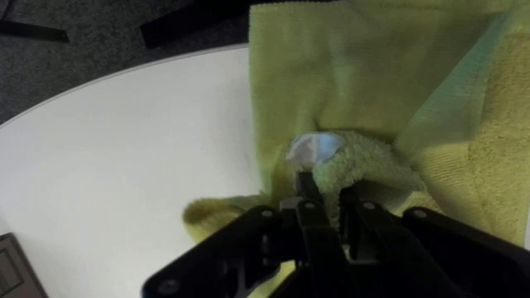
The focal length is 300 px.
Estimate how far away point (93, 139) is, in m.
0.23
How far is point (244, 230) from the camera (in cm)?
10.9
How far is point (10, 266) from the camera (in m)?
0.29
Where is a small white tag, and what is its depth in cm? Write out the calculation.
Pixel: (315, 146)
Endpoints: (290, 149), (338, 149)
Size in pixels = 338 - 290 = 48 px
Actual size ≈ 2.4 cm
Distance = focal length · actual size / size in pixels = 300 · 2.4 / 48 = 15.0 cm
